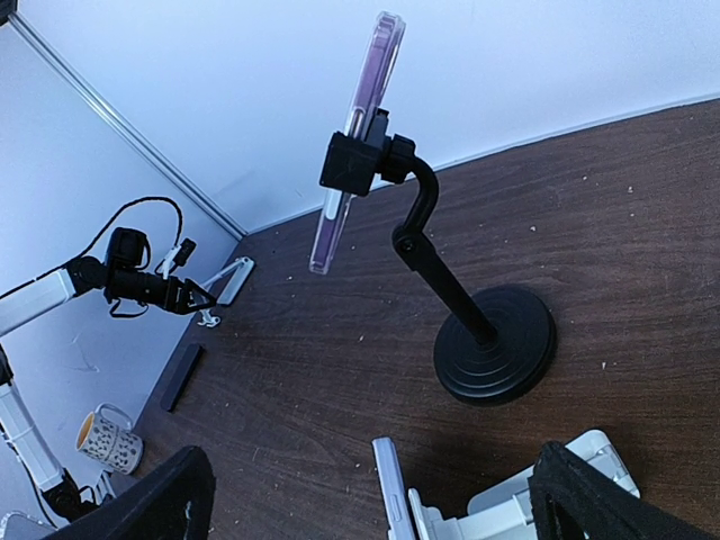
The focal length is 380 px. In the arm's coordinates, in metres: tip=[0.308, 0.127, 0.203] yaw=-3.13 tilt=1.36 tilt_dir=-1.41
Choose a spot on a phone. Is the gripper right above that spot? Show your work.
Phone: pixel (388, 33)
Where the gripper would land: (525, 531)
Gap right in the image ≈ 0.061 m (measured in the arm's xy plane; from this camera angle, the point appears left of the landing spot)
Gap up in the image ≈ 0.139 m
Image right, in the arm's axes = (cos(yaw), sin(yaw)) = (cos(-3.13), sin(-3.13)) = (-1.000, -0.012)
Image up, in the arm's axes = (-sin(yaw), cos(yaw)) = (0.012, -1.000)
Move = gap right × image right + gap up × image up = 0.061 × (-1.000, -0.012) + 0.139 × (0.012, -1.000) = (-0.059, -0.140) m
Goal = tip + move = (0.308, 0.127) + (-0.059, -0.140) = (0.249, -0.013) m
Length of the move = √((-0.059)² + (-0.140)²) = 0.152 m
Lined up (within 0.02 m)? 0.152 ≥ 0.02, so no
